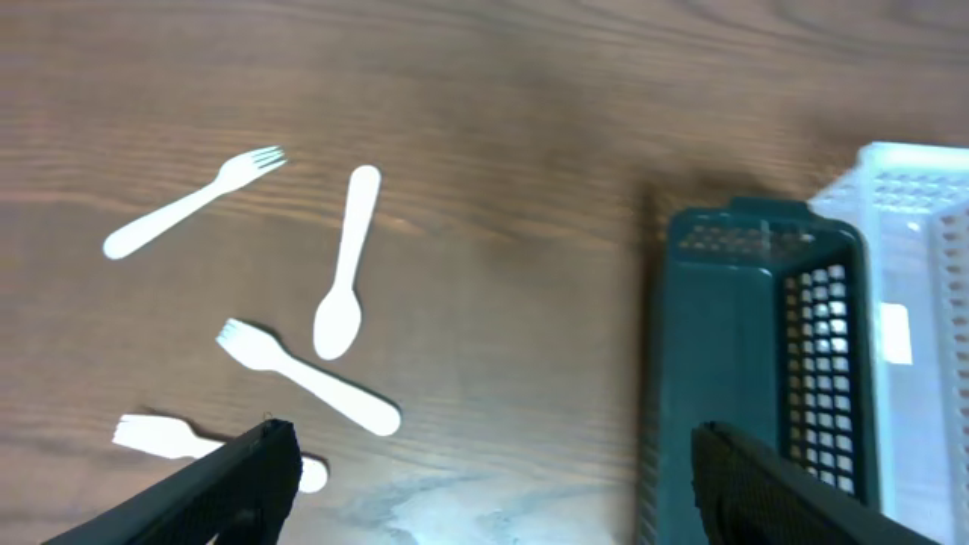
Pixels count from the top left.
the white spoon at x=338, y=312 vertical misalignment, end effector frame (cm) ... 13 down
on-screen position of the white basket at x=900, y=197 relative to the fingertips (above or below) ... above
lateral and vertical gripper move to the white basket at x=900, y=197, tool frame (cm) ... 32 to the right, then 4 down
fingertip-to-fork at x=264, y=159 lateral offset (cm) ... 19 to the left
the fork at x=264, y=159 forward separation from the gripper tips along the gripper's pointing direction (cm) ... 35
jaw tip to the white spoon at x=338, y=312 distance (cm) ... 32
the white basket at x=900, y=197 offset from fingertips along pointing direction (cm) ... 30
